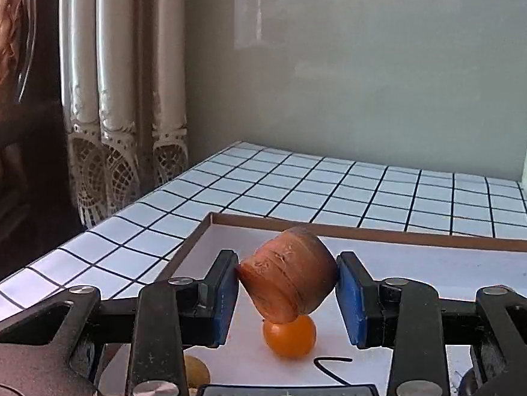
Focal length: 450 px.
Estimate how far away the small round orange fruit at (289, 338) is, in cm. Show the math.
Real size ≈ 3.1 cm
Endpoints: (265, 342), (316, 335)
Size in the image = √((316 − 265)² + (342 − 335)²) = 51 px
Distance from the camera = focal length × real size ÷ size in the image = 450 × 3.1 ÷ 51 = 27.4 cm
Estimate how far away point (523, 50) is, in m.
0.551
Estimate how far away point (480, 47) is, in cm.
57.2
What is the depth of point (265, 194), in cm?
52.4
